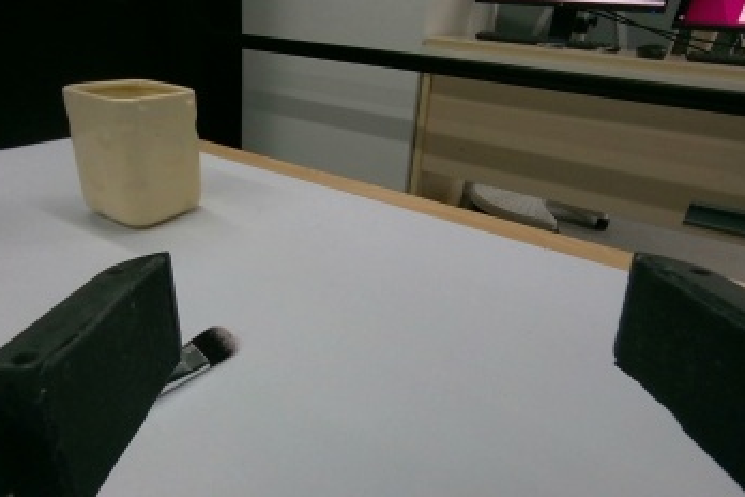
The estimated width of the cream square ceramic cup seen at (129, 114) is 10.0 centimetres.
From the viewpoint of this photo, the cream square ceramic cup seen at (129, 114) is 34.9 centimetres away.
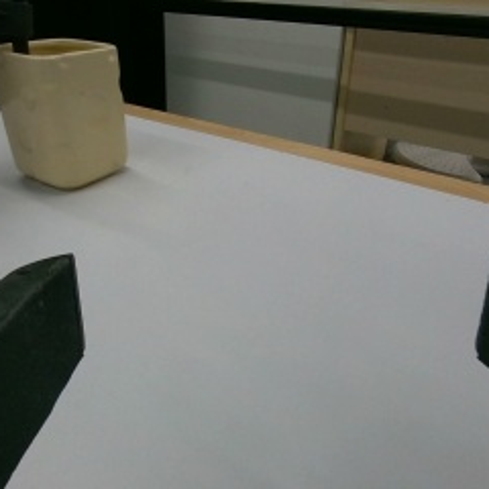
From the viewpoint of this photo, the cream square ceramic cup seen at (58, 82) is 33.0 centimetres away.
